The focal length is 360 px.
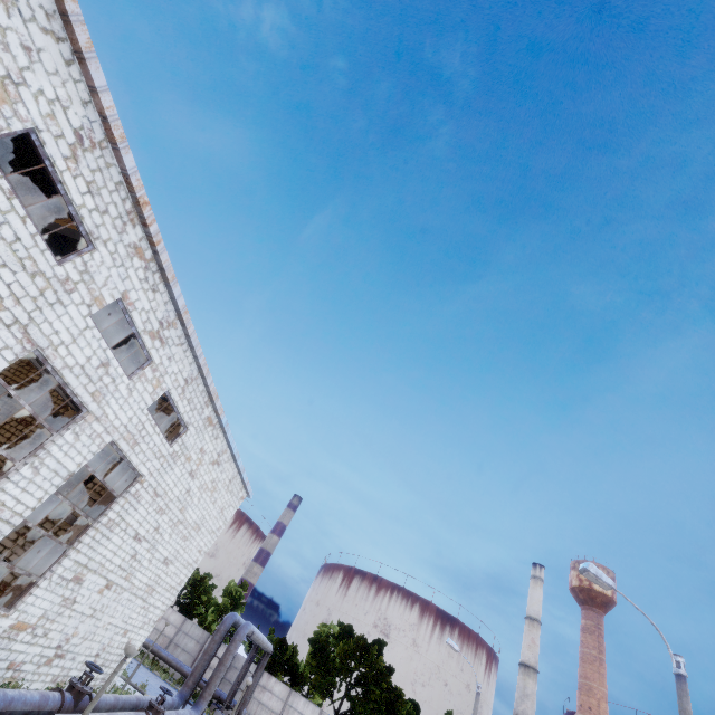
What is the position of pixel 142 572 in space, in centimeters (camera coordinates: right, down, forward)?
(-1009, 1009, 1678)

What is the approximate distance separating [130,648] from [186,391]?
967 centimetres

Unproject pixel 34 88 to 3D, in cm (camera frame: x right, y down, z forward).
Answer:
(-681, -565, 752)

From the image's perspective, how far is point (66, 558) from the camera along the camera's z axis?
41.0 ft

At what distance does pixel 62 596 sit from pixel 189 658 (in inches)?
1043

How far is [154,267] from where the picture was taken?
11.7 metres

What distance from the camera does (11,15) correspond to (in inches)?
271

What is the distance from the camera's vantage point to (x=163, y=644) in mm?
32281

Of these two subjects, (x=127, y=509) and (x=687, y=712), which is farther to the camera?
(x=127, y=509)

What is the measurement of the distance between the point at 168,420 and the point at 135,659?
25.3 metres

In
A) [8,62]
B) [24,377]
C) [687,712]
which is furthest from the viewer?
[24,377]

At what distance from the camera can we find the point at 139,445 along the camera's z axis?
13789 mm

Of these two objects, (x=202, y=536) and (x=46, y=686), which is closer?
(x=46, y=686)

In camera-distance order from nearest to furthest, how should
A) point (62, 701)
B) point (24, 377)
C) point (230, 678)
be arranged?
point (62, 701), point (24, 377), point (230, 678)

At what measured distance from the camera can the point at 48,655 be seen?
13.3 metres

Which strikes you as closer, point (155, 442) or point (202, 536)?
point (155, 442)

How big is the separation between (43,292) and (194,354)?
6.00m

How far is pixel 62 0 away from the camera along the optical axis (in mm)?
7262

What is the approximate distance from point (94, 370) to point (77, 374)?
49cm

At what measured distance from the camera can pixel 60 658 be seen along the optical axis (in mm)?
13898

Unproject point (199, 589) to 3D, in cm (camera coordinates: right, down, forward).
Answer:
(-1708, 2505, 3862)

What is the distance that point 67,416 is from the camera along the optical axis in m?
12.0

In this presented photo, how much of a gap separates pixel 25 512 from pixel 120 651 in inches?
472
